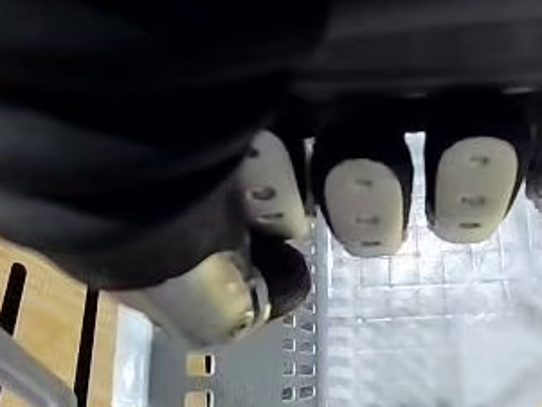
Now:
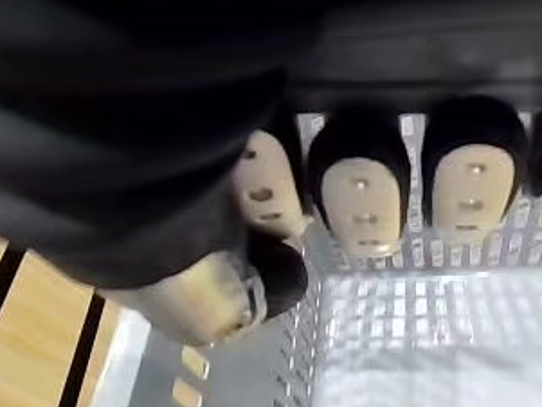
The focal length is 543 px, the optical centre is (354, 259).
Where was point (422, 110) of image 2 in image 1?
on the gripper
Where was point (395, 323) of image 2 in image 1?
hidden
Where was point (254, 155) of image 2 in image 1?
on the gripper
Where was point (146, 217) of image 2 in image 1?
on the gripper
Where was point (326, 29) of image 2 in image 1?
on the gripper
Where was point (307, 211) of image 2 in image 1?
on the gripper
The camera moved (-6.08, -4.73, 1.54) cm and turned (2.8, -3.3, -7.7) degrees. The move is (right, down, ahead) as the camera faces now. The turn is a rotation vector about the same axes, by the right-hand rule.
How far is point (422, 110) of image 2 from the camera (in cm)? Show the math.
In image 1: it moves with the camera, so can't triangulate
Depth by eye ≈ 8.5 cm
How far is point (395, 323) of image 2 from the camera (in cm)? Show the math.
In image 1: hidden, so can't triangulate
Depth by eye ≈ 38.8 cm
